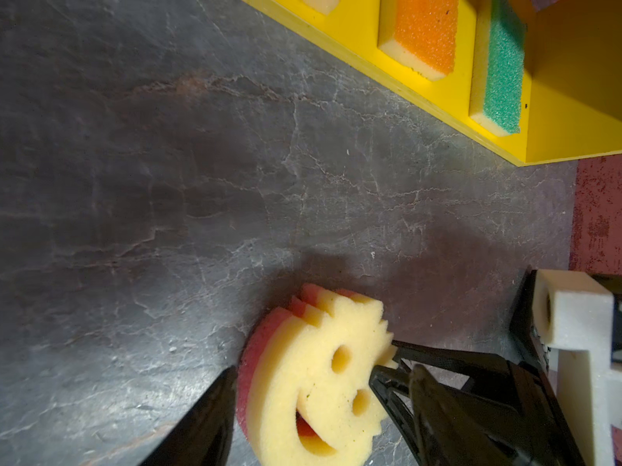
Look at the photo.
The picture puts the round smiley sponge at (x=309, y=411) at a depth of 0.142m.
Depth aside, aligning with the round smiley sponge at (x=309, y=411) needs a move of 0.007m left and 0.058m down.
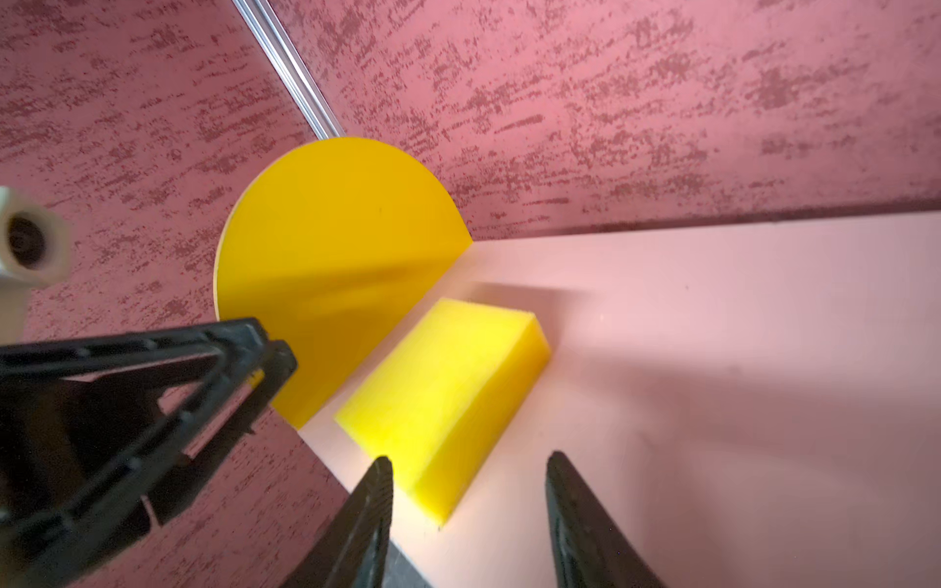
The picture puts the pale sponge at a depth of 0.136m.
